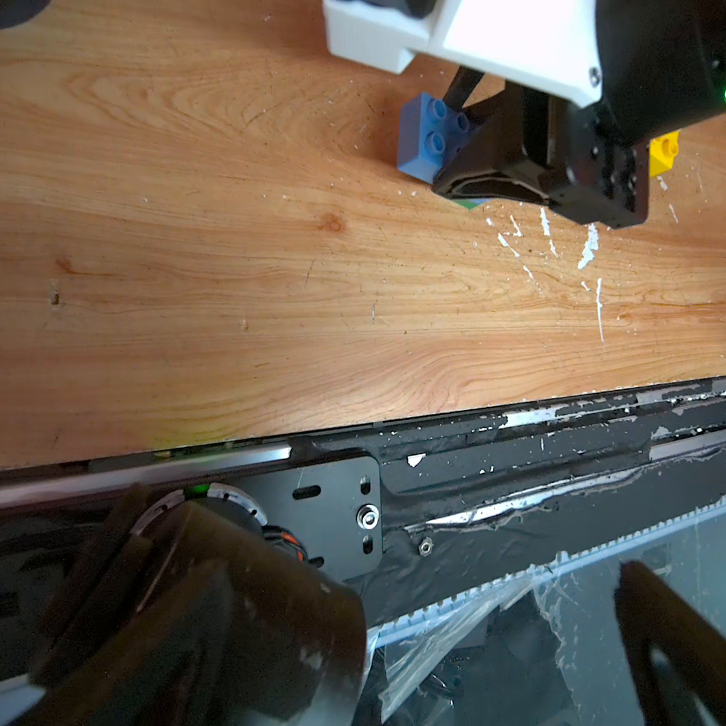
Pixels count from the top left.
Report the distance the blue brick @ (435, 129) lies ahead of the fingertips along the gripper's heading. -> 19.1cm
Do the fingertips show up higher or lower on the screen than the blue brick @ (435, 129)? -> lower
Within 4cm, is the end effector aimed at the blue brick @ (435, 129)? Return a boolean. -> false
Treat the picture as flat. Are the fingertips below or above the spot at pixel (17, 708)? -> above
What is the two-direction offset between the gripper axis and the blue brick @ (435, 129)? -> 0.9cm right / 8.9cm up
